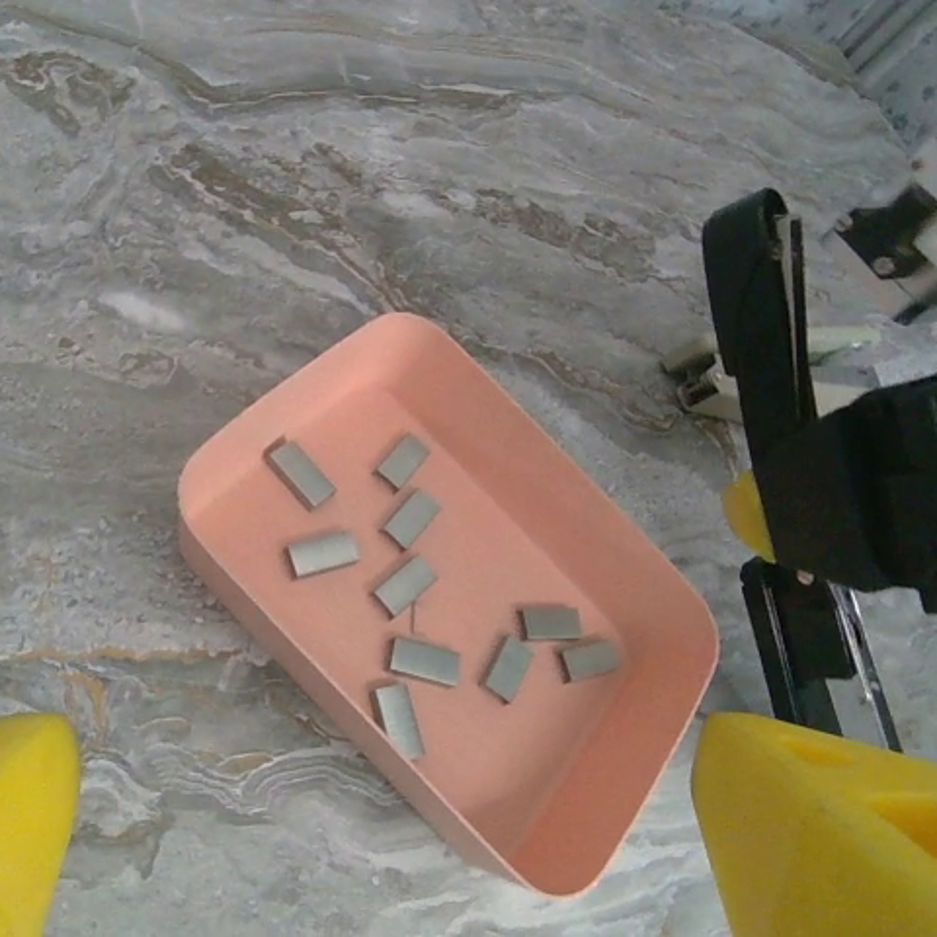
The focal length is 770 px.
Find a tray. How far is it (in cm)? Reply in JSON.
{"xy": [485, 420], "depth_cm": 30.8}
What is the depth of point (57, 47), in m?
0.34
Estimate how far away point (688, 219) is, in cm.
47.6
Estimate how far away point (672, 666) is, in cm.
29.5
